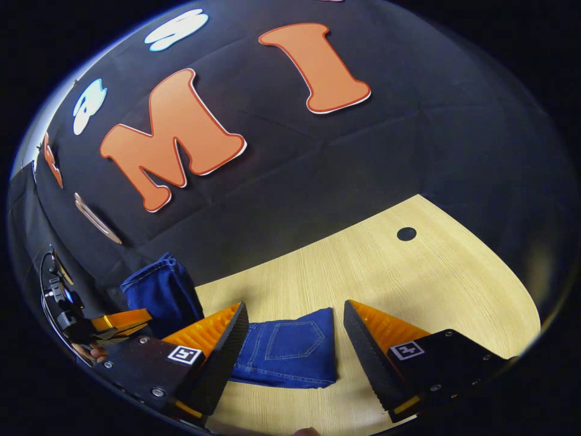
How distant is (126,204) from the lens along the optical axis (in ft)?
1.44

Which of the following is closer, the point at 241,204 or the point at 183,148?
the point at 183,148

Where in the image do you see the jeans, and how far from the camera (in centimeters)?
(289, 354), 28.3 centimeters

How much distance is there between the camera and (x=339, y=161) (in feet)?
1.46

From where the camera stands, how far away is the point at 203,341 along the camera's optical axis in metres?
0.08

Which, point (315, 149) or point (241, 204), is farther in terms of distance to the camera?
point (241, 204)

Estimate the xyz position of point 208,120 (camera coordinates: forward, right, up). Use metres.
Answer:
(0.348, -0.178, 0.242)

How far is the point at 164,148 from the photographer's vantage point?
14.36 inches

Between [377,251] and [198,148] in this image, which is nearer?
[198,148]

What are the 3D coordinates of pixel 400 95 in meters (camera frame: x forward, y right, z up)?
(0.330, 0.272, 0.346)

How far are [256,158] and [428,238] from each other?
46.5 cm

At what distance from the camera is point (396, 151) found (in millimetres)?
429

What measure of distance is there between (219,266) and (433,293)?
64.2cm

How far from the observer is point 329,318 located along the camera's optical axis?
340mm

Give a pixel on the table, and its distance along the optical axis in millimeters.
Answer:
(386, 272), 384 millimeters

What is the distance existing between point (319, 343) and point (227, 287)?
0.45 meters

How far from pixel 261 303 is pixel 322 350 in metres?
0.27

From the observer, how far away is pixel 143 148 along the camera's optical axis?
0.35 metres

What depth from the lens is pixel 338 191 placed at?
0.50 meters
